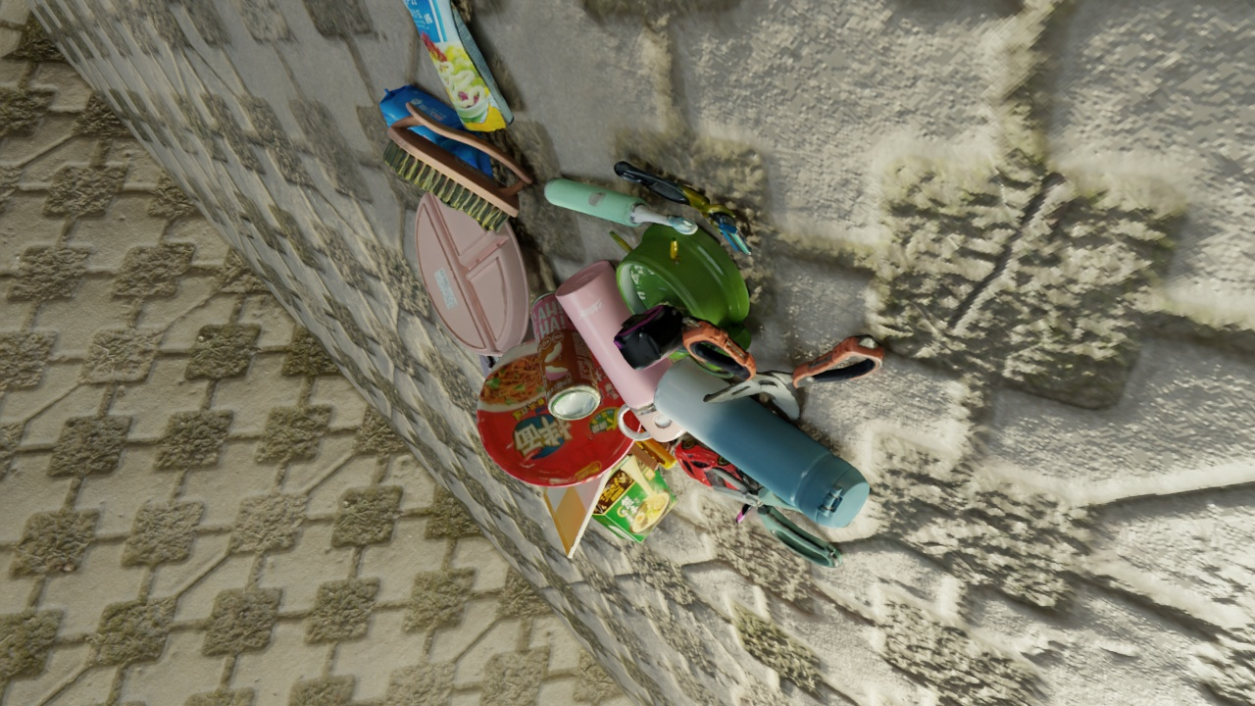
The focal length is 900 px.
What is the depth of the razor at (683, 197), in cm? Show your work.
Opposite edges: (615, 163), (750, 250)
True span across the view: about 12.8 cm
Span in the image = sqrt((750 - 615)^2 + (250 - 163)^2) = 161 px
Distance from the camera = focal length * true span / span in the image = 900 * 12.8 / 161 = 71.6 cm
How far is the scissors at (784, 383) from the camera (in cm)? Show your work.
Opposite edges: (685, 348), (881, 366)
True span across the view: about 16.1 cm
Span in the image = sqrt((881 - 685)^2 + (366 - 348)^2) = 197 px
Distance from the camera = focal length * true span / span in the image = 900 * 16.1 / 197 = 73.6 cm
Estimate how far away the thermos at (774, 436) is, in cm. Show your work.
Opposite edges: (662, 375), (858, 512)
True span across the view: about 22.7 cm
Span in the image = sqrt((858 - 662)^2 + (512 - 375)^2) = 239 px
Distance from the camera = focal length * true span / span in the image = 900 * 22.7 / 239 = 85.5 cm
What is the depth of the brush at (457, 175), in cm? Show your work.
Opposite edges: (387, 130), (519, 211)
True span across the view: about 15.4 cm
Span in the image = sqrt((519 - 387)^2 + (211 - 130)^2) = 155 px
Distance from the camera = focal length * true span / span in the image = 900 * 15.4 / 155 = 89.4 cm
